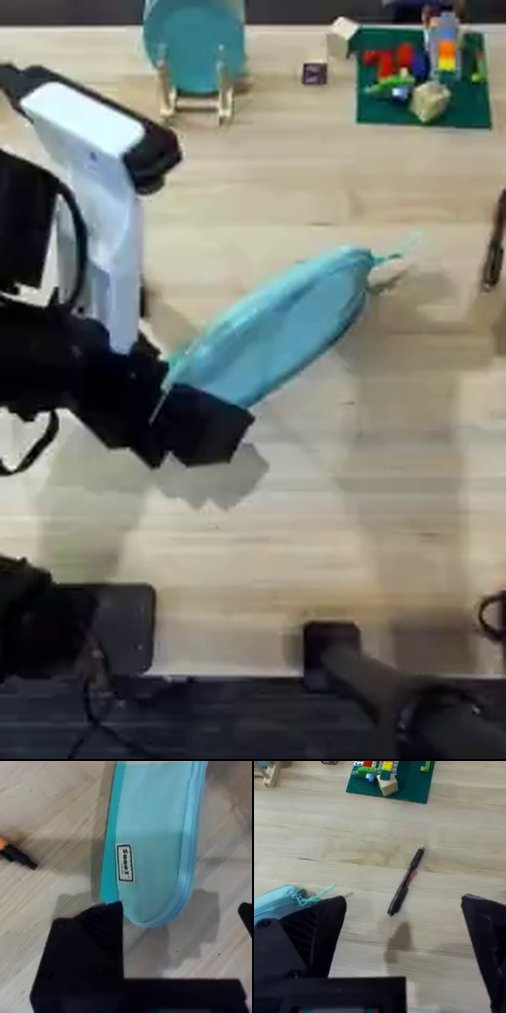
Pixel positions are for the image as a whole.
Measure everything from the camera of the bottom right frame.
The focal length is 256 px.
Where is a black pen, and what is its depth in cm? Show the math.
Pixel: (406, 881)
Edges: (390, 916), (423, 844)
Apparent size = √((423 - 390)² + (916 - 844)²) = 79 px
Physical size ≈ 14.1 cm
Depth = focal length × physical size / apparent size = 256 × 14.1 / 79 = 45.7 cm
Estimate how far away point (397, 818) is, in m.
0.482
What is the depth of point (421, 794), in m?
0.491
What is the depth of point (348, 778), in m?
0.513
